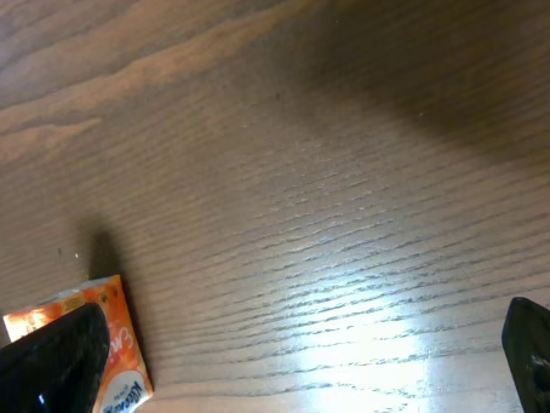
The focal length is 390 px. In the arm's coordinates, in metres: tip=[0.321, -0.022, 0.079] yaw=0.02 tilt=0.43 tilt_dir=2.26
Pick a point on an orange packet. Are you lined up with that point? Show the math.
Orange packet: pixel (125, 393)
Where the gripper would land: (352, 250)
Gap right in the image ≈ -0.116 m
Gap up in the image ≈ -0.082 m
Image right, in the arm's axes = (cos(yaw), sin(yaw)) = (cos(0.02), sin(0.02)) = (1.000, 0.020)
Image up, in the arm's axes = (-sin(yaw), cos(yaw)) = (-0.020, 1.000)
Move = gap right · image right + gap up · image up = -0.116 · (1.000, 0.020) + (-0.082) · (-0.020, 1.000) = (-0.114, -0.084) m
Goal = tip + move = (0.321, -0.022) + (-0.114, -0.084) = (0.207, -0.106) m
Distance to move = √((-0.114)² + (-0.084)²) = 0.142 m
Lined up (within 0.02 m)? 0.142 ≥ 0.02, so no
